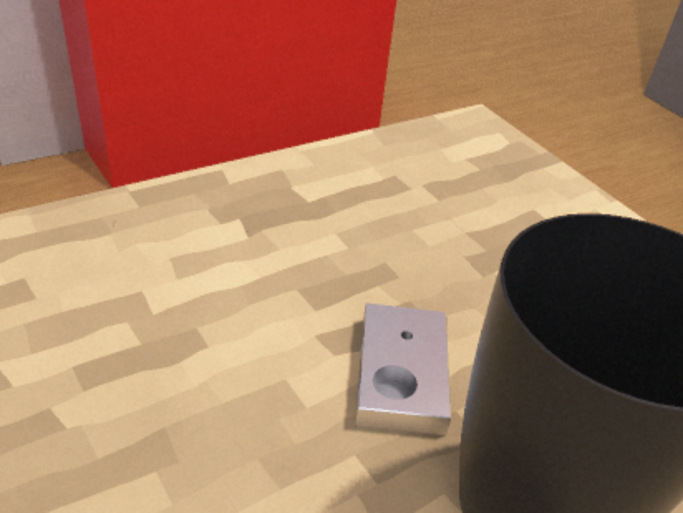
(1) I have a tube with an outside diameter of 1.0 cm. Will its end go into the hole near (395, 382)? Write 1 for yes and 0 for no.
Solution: 1
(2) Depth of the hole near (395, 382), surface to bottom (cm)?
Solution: approx. 1.1 cm
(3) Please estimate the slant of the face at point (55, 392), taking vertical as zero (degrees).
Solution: approx. 90 degrees
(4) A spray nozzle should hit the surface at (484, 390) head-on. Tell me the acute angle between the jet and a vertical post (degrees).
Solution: approx. 88 degrees
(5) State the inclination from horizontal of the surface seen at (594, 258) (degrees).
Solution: approx. 89 degrees
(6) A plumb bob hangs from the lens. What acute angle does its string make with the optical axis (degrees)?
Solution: approx. 51 degrees
